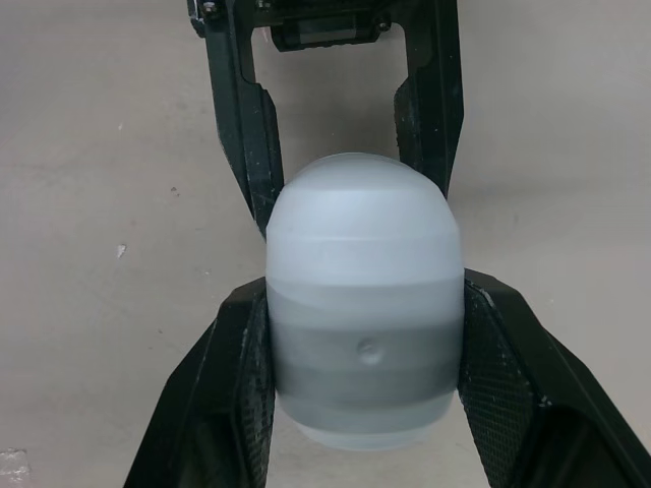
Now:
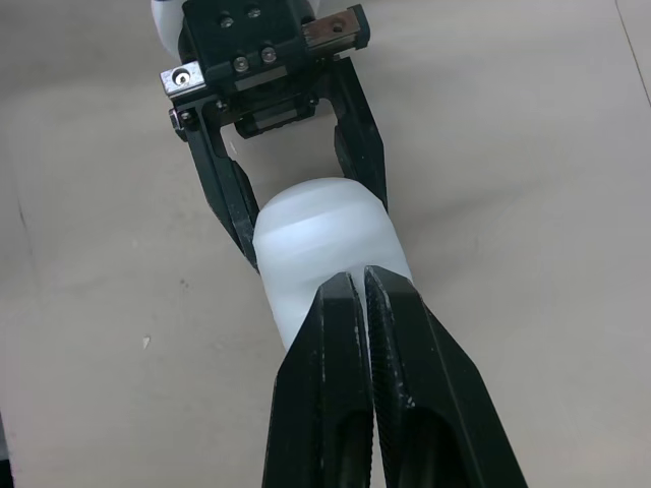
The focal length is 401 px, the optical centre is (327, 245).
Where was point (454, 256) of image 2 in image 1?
[482, 236]
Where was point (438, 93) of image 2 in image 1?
[521, 37]
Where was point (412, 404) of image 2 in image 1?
on the gripper
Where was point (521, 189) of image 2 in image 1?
[575, 177]
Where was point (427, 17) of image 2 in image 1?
out of view
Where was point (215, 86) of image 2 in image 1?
out of view
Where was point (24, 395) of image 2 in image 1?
out of view
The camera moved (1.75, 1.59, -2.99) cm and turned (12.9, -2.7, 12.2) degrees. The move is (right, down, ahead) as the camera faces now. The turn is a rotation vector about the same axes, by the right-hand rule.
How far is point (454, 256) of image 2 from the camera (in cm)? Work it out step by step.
Match in image 1: (482, 236)
Lens distortion: small
Corrected for the turn = (482, 236) rotated by (-12.9, 2.7, -12.2) degrees = (510, 291)
Disparity in x = 510 - 454 = 56 px
Pixels from centre = 510 - 327 = 183 px
Depth = (focal length * move right - pixels from centre * move ahead) / disparity = (401 * 1.75 - 183 * (-2.99)) / 56 = (701.75 - (-547.17)) / 56 = 1248.92 / 56 = 22.3 cm
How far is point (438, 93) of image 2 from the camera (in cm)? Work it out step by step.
Match in image 1: (521, 37)
Lens distortion: small
Corrected for the turn = (521, 37) rotated by (-12.9, 2.7, -12.2) degrees = (489, 103)
Disparity in x = 489 - 438 = 51 px
Pixels from centre = 489 - 327 = 162 px
Depth = (focal length * move right - pixels from centre * move ahead) / disparity = (401 * 1.75 - 162 * (-2.99)) / 51 = (701.75 - (-484.38)) / 51 = 1186.13 / 51 = 23.3 cm
